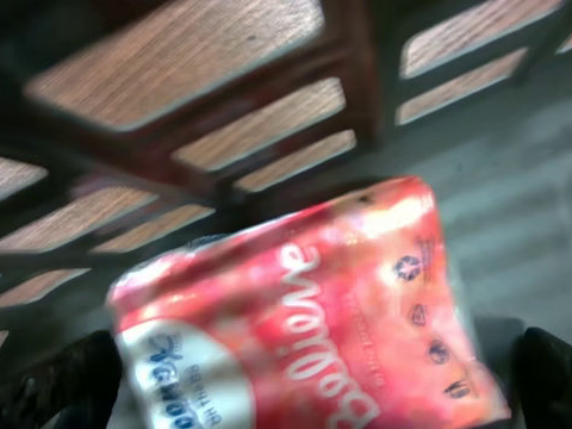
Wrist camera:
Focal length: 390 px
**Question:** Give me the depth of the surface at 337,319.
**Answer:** about 3.0 inches

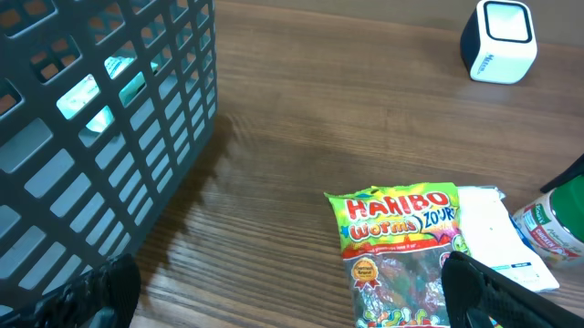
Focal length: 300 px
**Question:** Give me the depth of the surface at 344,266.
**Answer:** about 11.8 inches

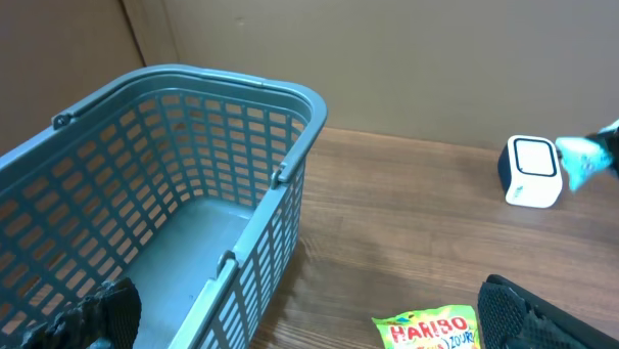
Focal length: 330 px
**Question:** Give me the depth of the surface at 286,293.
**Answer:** about 20.7 inches

